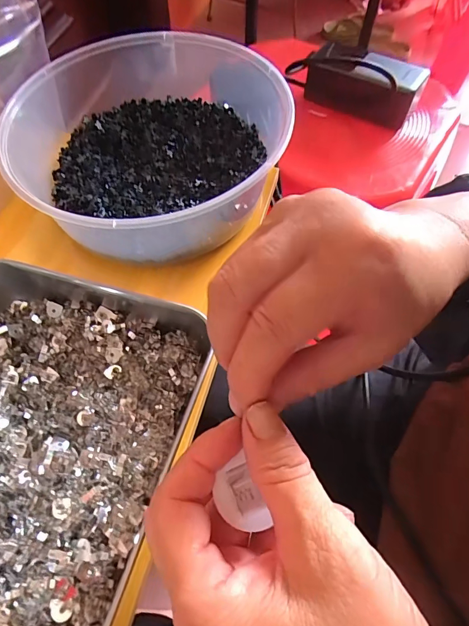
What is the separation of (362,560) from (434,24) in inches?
70.31

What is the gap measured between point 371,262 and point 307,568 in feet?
0.32

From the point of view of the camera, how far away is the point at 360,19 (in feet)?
4.59

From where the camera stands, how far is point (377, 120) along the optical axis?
480 millimetres

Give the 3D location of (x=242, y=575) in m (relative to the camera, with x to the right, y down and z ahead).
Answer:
(0.002, 0.086, 0.122)

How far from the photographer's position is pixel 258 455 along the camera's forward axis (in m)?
0.14

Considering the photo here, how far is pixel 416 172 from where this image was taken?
45.0 cm

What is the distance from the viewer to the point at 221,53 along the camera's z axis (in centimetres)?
38.9

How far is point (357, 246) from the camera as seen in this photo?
0.13 meters

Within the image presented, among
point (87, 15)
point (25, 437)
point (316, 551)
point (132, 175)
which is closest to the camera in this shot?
point (316, 551)

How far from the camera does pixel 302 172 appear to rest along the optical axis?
1.497 ft

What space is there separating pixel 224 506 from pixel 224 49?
39.9 centimetres

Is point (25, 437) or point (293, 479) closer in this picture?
point (293, 479)

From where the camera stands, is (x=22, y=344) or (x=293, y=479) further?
(x=22, y=344)

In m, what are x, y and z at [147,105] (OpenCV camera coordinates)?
(-0.093, -0.217, 0.414)

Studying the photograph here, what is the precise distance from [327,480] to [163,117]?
14.84 inches

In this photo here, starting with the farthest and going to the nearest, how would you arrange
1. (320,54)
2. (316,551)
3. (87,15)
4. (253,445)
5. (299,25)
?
(299,25) > (87,15) > (320,54) > (253,445) > (316,551)

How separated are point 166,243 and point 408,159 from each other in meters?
0.32

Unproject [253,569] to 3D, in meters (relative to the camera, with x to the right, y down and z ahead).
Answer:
(0.006, 0.084, 0.124)

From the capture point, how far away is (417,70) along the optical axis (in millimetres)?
469

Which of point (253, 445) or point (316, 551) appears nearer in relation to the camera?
point (316, 551)

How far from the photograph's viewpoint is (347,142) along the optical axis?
0.49 metres

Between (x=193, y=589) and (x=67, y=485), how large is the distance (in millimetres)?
156
